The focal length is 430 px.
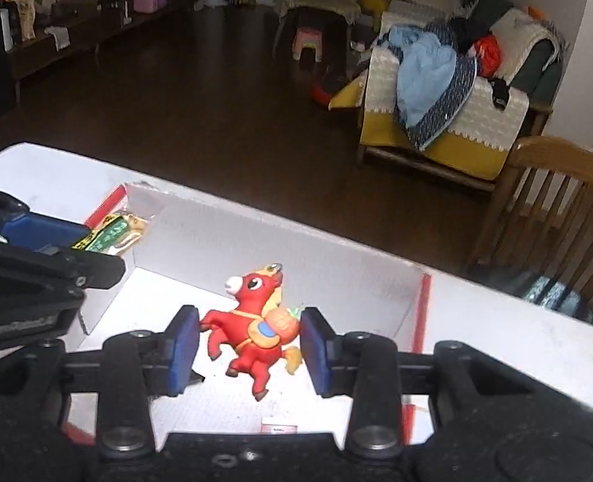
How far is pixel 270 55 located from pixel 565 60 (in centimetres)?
218.0

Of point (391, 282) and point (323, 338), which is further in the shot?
point (391, 282)

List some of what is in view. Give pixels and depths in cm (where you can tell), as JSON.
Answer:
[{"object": "pink-and-white label", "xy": [278, 426]}, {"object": "packet", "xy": [115, 232], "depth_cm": 21.4}, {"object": "red toy horse keychain", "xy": [255, 329], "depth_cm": 14.8}]

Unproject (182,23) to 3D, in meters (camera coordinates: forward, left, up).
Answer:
(3.502, 1.028, 2.029)

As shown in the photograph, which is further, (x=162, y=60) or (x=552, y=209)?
(x=162, y=60)

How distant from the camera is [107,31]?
269.6 centimetres

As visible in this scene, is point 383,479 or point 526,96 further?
point 526,96

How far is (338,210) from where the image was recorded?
5.621 feet

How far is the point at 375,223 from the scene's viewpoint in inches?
66.41

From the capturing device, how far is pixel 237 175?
5.910 feet

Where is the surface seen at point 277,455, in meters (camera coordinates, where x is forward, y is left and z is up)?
(0.056, 0.002, -0.031)

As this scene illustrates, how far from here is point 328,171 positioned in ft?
6.285

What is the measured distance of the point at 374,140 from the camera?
183.8cm

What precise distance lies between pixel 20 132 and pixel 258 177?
1.314 meters

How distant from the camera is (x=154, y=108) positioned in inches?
85.04

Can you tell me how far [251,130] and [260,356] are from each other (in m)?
2.068

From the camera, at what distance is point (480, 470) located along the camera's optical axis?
0.050m

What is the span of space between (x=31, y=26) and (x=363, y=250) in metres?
2.726
